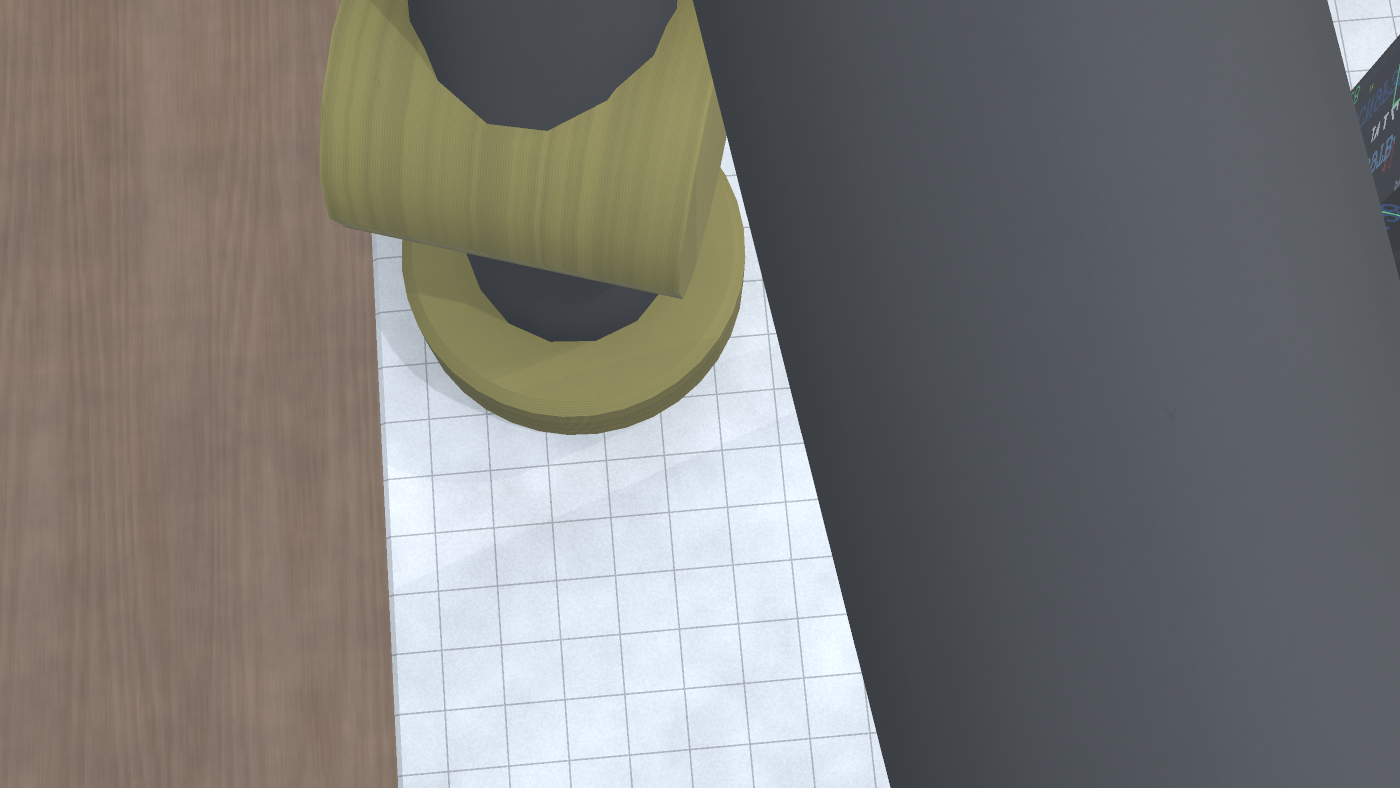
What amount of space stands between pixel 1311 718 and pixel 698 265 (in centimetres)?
44.1

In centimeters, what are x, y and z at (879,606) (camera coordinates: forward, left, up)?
(19.3, -1.9, -2.3)

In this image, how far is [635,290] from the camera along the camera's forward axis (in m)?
0.568

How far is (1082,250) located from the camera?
0.173 metres

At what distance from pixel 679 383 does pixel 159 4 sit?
1.190 m

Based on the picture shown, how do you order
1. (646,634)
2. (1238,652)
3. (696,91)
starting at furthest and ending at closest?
(646,634) > (696,91) > (1238,652)

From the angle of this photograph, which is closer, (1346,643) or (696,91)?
(1346,643)

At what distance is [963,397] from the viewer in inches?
6.99

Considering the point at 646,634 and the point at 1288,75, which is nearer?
the point at 1288,75

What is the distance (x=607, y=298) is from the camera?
0.560 m

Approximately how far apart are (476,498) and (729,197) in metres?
0.134

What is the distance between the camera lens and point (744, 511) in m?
0.618

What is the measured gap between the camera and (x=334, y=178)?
1.519ft

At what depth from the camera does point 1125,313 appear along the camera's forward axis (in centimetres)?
17.2

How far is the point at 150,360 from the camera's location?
5.092 feet

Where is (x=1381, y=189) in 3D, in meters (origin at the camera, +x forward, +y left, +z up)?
(0.483, -0.182, 0.055)

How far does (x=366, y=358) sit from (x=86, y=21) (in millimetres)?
412

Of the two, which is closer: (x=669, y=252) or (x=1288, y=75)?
(x=1288, y=75)

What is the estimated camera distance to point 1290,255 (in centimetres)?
17.6

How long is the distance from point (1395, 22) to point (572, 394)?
0.334 metres

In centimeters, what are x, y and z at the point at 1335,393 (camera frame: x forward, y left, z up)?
(17.7, -6.2, 0.0)

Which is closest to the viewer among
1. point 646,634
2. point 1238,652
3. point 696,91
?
point 1238,652

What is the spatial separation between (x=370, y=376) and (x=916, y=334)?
1.401m
